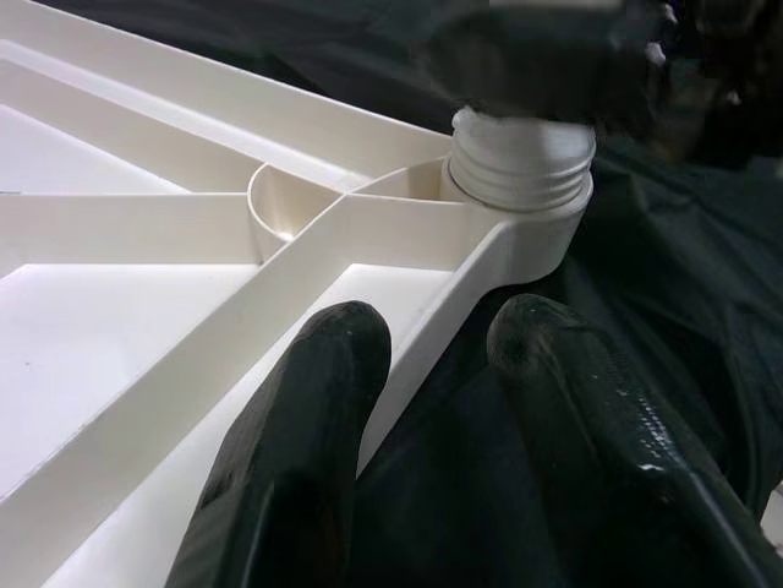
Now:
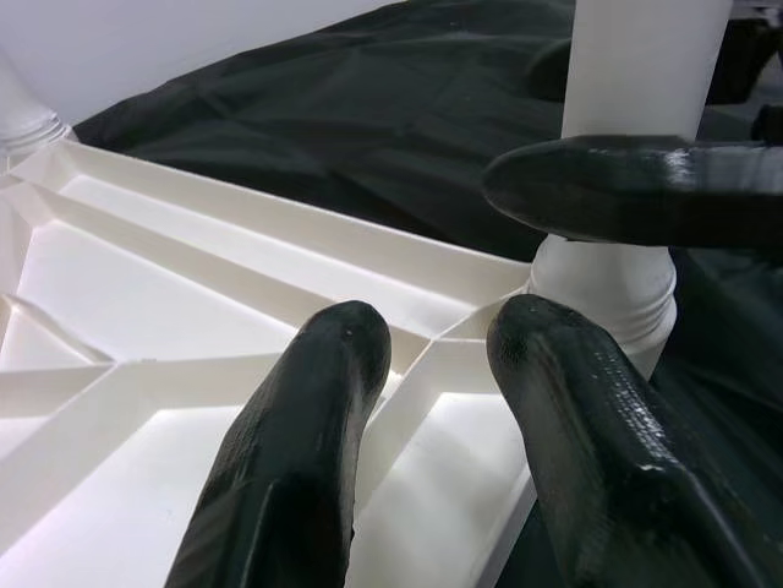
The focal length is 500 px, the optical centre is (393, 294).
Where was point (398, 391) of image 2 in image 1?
[293, 251]
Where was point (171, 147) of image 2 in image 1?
[91, 4]
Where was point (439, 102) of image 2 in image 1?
[400, 7]
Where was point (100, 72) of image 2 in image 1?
out of view
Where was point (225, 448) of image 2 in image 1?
on the gripper
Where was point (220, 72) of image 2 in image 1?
out of view
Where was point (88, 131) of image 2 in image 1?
out of view
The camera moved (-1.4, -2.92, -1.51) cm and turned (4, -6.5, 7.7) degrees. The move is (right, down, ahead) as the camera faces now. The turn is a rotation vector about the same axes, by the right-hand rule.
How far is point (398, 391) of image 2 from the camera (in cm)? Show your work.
Match in image 1: (293, 251)
Lens distortion: small
Without the rotation = (293, 251) rotated by (-4, 6.5, -7.7) degrees = (349, 296)
Parallax in y = 296 − 391 = -95 px
Pixels from centre = 296 − 294 = 2 px
Depth = (focal length × move down − pixels from centre × move ahead) / parallax = (500 × (-2.92) − 2 × (-1.51)) / (-95) = (-1460 − (-3.02)) / (-95) = -1456.98 / (-95) = 15.3 cm
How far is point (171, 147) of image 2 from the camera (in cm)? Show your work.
Match in image 1: (91, 4)
Lens distortion: small
Without the rotation = (91, 4) rotated by (-4, 6.5, -7.7) degrees = (142, 99)
Parallax in y = 99 − 147 = -48 px
Pixels from centre = 99 − 294 = -195 px
Depth = (focal length × move down − pixels from centre × move ahead) / parallax = (500 × (-2.92) − (-195) × (-1.51)) / (-48) = (-1460 − 294.45) / (-48) = -1754.45 / (-48) = 36.6 cm
